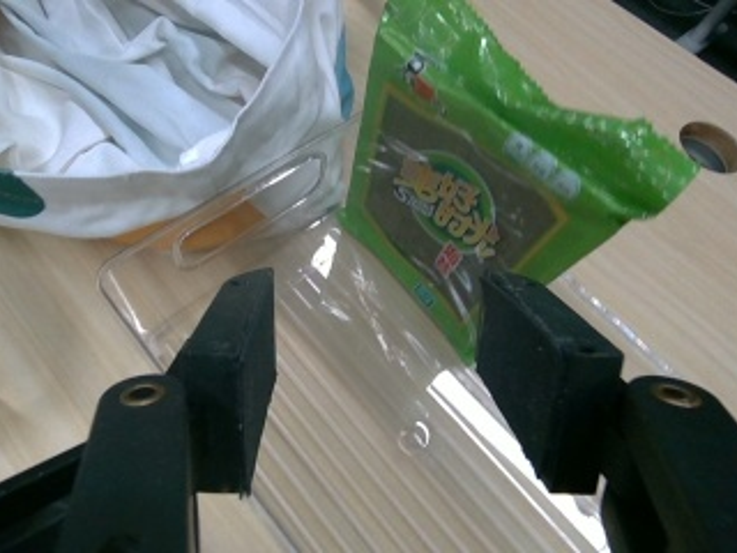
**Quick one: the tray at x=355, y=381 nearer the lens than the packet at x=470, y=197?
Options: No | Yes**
No

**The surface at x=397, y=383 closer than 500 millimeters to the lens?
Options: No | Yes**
Yes

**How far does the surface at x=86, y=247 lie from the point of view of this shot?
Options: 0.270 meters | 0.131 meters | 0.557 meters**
0.270 meters

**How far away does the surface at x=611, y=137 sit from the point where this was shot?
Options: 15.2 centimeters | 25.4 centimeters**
15.2 centimeters

